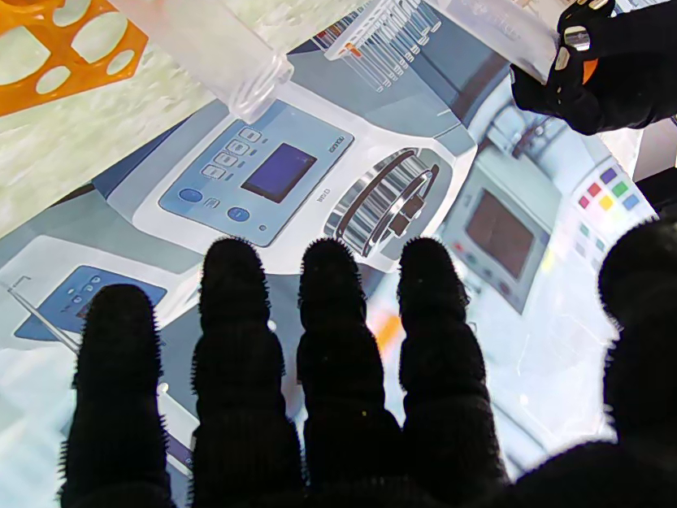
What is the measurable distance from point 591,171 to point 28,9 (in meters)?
1.374

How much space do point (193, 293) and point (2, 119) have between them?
347 millimetres

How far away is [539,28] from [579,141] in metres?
1.110

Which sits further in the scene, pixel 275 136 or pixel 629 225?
pixel 629 225

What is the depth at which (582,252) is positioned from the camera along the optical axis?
1.123 m

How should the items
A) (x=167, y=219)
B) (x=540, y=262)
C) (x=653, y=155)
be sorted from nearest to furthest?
(x=167, y=219), (x=540, y=262), (x=653, y=155)

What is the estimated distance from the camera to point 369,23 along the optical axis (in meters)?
1.041

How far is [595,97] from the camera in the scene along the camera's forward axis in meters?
0.288

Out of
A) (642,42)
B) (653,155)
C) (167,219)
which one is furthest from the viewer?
(653,155)

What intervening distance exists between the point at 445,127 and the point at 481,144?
4.58 inches

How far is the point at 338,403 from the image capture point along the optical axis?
0.102 metres

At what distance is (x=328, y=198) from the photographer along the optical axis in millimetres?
763

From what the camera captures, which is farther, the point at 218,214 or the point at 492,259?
the point at 492,259

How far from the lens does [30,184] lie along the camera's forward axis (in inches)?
14.08

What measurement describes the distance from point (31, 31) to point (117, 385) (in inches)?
5.61

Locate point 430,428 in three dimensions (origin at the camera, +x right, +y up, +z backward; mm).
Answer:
(21, -40, -99)

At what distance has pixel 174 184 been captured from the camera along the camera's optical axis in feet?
2.101

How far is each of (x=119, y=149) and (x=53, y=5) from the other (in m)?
0.294

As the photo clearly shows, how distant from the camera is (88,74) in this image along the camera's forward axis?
208 millimetres

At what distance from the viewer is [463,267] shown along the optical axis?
33.95 inches

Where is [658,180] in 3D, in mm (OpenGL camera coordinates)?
(1958, 452, -2663)

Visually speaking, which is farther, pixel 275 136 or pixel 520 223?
pixel 520 223

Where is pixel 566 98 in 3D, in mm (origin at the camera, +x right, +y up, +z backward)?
(150, 102, -291)
